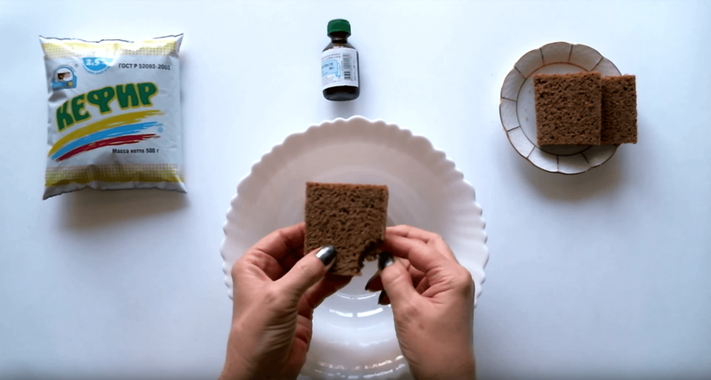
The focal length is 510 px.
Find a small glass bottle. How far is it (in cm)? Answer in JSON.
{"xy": [339, 64], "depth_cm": 55.8}
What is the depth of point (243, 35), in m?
0.603
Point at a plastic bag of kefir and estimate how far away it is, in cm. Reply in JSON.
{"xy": [113, 115], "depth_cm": 57.9}
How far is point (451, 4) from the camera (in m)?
0.599
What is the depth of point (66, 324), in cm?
58.8
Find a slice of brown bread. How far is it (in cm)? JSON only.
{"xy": [346, 222], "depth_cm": 44.4}
